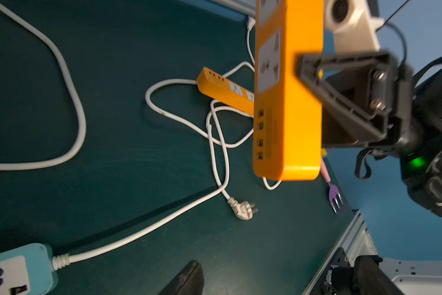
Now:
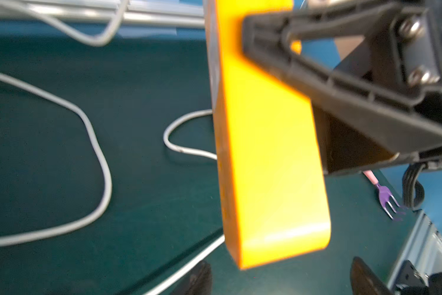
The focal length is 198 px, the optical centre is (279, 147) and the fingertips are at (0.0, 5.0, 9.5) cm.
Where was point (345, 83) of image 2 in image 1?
[341, 100]
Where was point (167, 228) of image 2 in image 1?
[139, 185]
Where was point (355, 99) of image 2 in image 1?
[343, 110]
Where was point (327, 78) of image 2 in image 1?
[333, 96]
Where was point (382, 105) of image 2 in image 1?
[355, 116]
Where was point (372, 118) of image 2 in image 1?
[349, 121]
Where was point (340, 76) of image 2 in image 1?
[339, 96]
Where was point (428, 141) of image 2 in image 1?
[372, 138]
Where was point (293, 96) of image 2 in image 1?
[315, 102]
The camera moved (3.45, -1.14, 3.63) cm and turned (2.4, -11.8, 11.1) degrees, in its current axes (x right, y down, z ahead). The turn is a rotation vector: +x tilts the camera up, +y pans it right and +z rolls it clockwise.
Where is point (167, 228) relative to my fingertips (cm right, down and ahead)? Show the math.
Match in image 1: (139, 185)
Lens distortion: small
Corrected for the turn = (139, 185) rotated by (-2.4, 11.8, -11.1) degrees = (201, 209)
Disparity in x = 201 - 167 = 34 px
Pixels from centre = 201 - 279 = -78 px
Depth = (focal length * move right - pixels from centre * move ahead) / disparity = (198 * 3.45 - (-78) * 3.63) / 34 = (683.1 - (-283.14)) / 34 = 966.24 / 34 = 28.4 cm
Right of the camera: about -16.0 cm
Down from the camera: about 10.7 cm
From the fingertips = (right, down, depth) - fingertips = (-16.0, 10.7, 28.4) - (0.0, 5.0, 9.5) = (-16.0, 5.7, 18.9) cm
Between the fingers? no
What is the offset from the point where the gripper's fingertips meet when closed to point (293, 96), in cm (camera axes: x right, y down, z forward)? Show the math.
Match in image 1: (315, 102)
Lens distortion: small
Corrected for the turn = (315, 102) rotated by (-2.4, 11.8, -11.1) degrees = (349, 98)
Disparity in x = 349 - 293 = 56 px
Pixels from centre = 349 - 279 = 70 px
Depth = (focal length * move right - pixels from centre * move ahead) / disparity = (198 * 3.45 - 70 * 3.63) / 56 = (683.1 - 254.1) / 56 = 429 / 56 = 7.7 cm
Right of the camera: about 0.5 cm
Down from the camera: about -1.8 cm
From the fingertips = (right, down, depth) - fingertips = (0.5, -1.8, 7.7) - (0.0, 5.0, 9.5) = (0.5, -6.8, -1.8) cm
Between the fingers? no
